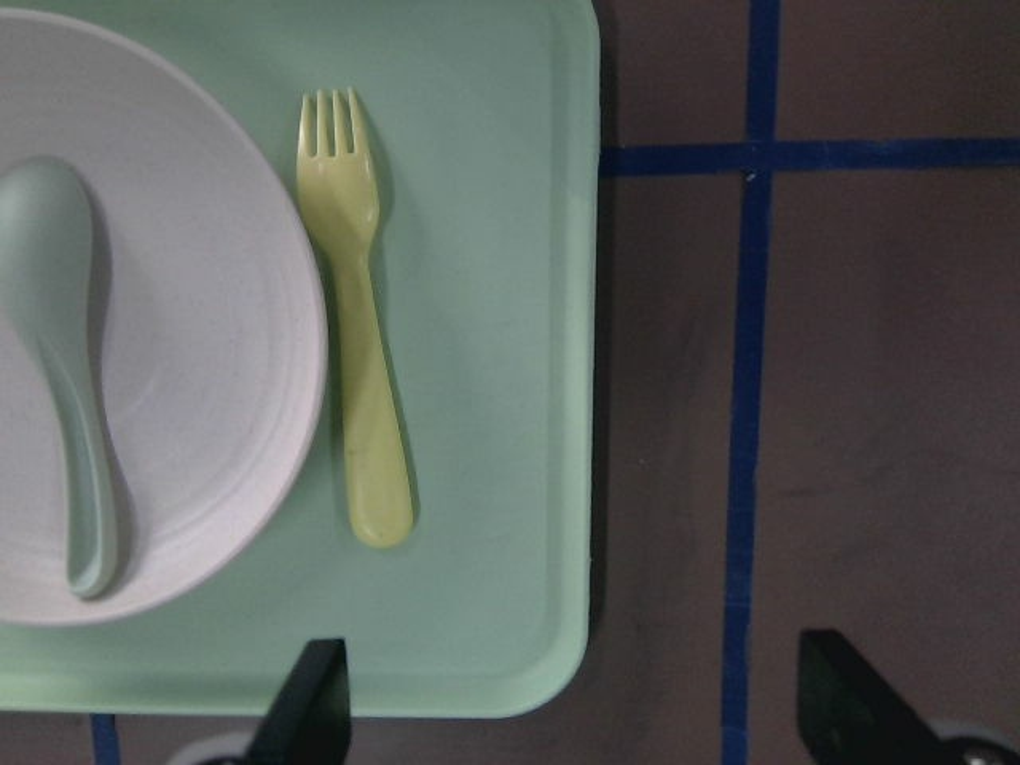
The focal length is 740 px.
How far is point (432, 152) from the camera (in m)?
0.250
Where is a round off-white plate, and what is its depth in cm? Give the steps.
Position in the image: (207, 325)
Opposite edges: (163, 61), (163, 601)
Size in the image = 601 - 61 = 540 px
Physical size ~ 17.3 cm
Distance = focal length * physical size / size in the image = 740 * 17.3 / 540 = 23.7 cm
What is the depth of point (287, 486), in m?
0.242
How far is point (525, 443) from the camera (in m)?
0.264
